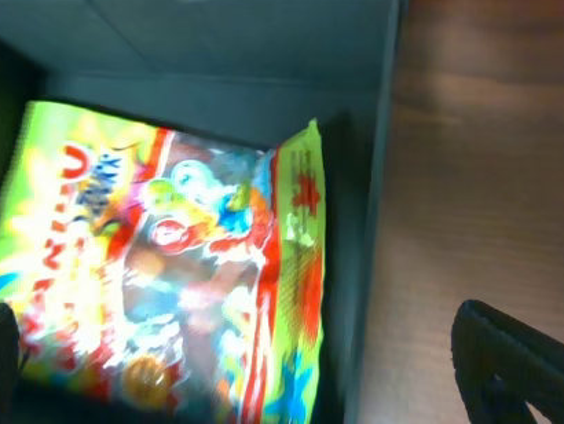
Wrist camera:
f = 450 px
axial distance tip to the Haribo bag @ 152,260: 9.8 centimeters.
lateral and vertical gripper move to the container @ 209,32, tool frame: Left 0.9 centimeters / up 4.7 centimeters.
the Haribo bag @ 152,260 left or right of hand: Left.
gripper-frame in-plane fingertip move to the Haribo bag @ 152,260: Left 3.6 centimeters / down 5.0 centimeters.
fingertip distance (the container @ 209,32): 13.2 centimeters.
